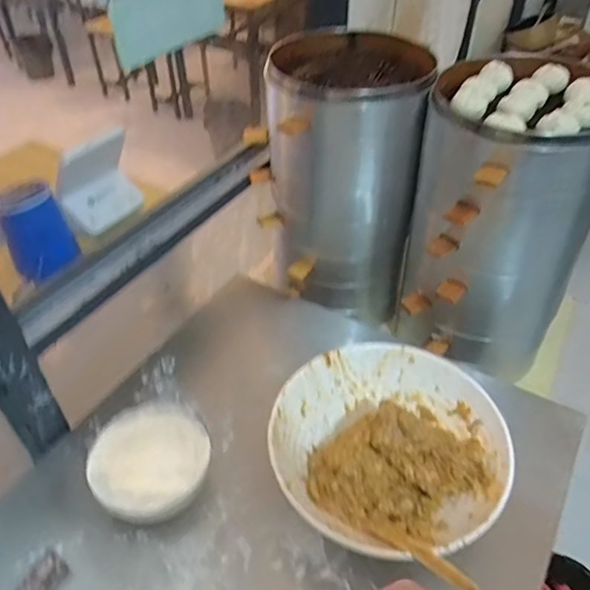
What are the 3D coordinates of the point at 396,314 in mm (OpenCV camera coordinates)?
(191, 37, 1025)

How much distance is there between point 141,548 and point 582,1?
269.4 cm

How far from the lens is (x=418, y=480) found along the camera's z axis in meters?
0.600

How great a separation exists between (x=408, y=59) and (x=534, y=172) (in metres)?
0.281

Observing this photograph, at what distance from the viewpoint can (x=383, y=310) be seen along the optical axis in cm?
103.3

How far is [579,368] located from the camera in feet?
6.017

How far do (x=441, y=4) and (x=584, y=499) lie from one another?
1465 millimetres

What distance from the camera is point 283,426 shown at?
2.106 ft

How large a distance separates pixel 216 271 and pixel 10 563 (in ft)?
1.788

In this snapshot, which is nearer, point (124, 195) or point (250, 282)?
point (124, 195)

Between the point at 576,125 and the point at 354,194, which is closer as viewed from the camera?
the point at 576,125

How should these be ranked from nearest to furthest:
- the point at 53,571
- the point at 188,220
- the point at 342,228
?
the point at 53,571, the point at 188,220, the point at 342,228

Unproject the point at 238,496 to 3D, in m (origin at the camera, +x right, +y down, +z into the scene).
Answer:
(-0.069, 0.246, 0.664)

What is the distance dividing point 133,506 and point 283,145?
0.535 meters

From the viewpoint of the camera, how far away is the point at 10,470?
0.715 metres

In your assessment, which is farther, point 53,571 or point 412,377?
point 412,377

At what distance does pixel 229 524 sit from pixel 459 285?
0.434 metres

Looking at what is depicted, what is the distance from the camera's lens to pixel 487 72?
746mm

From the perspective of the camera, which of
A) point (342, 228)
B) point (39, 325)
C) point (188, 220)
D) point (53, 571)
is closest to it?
point (53, 571)

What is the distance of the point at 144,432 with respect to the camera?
2.159ft

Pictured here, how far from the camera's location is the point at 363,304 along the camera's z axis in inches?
39.83

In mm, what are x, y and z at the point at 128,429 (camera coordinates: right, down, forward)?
(-201, 162, 655)

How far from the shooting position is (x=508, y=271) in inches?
31.00
